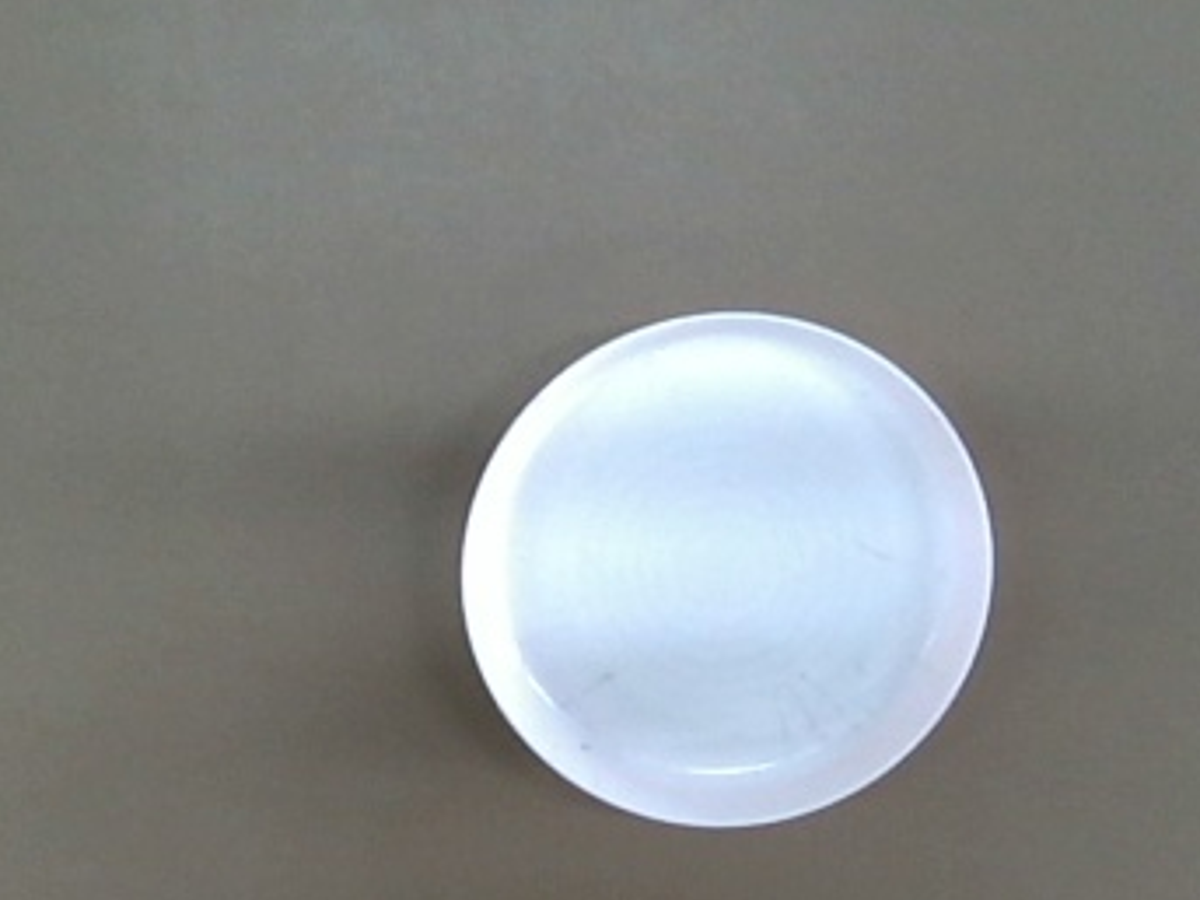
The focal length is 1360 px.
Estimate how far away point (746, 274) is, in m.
0.467
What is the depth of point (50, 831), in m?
0.511
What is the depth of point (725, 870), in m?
0.514
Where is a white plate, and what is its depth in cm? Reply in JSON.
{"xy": [729, 562], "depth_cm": 48.5}
